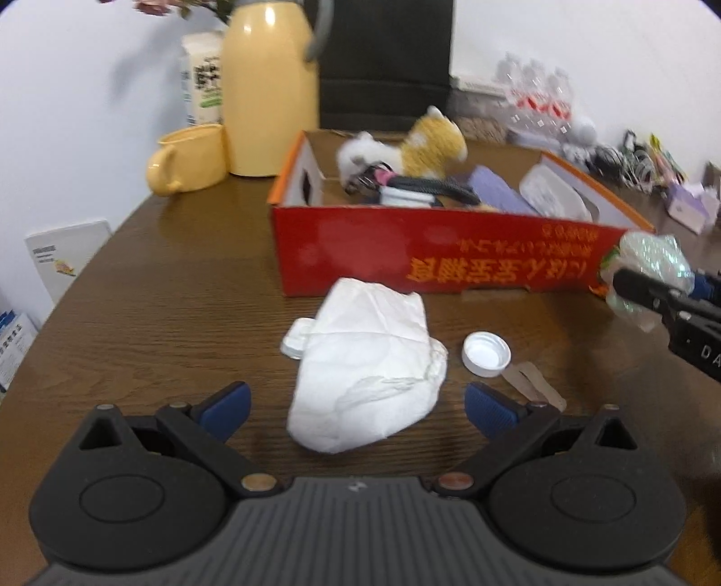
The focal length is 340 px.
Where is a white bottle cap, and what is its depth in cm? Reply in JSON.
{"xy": [486, 353], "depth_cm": 19.1}
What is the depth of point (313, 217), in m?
0.193
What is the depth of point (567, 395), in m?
0.174
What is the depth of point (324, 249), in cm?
20.8
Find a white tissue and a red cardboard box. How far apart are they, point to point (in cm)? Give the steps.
White tissue: pixel (371, 375), depth: about 16.7 cm
Red cardboard box: pixel (406, 249), depth: about 21.1 cm
Gap across the image: about 7.4 cm
Depth gap = 21.1 - 16.7 = 4.4 cm
Total distance = sqrt(gap across the image^2 + depth gap^2) = sqrt(7.4^2 + 4.4^2) = 8.6 cm
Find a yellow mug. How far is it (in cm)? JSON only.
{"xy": [191, 161], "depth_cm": 37.6}
